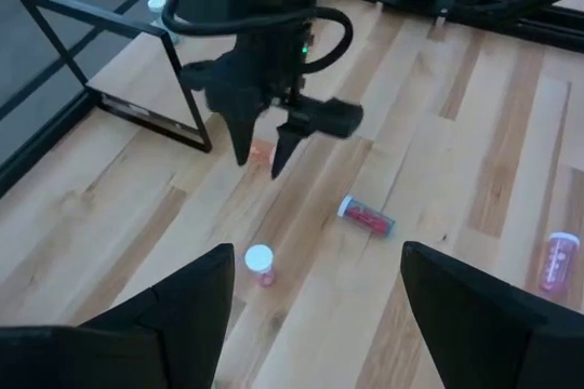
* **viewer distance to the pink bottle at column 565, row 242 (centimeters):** 36.7
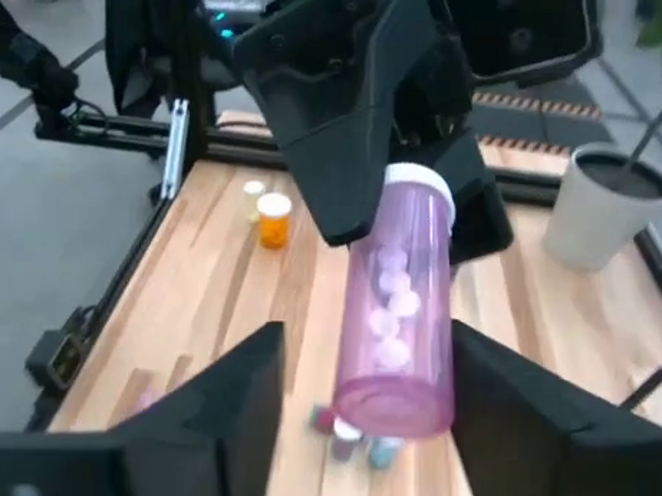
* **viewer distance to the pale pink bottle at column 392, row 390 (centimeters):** 8.7
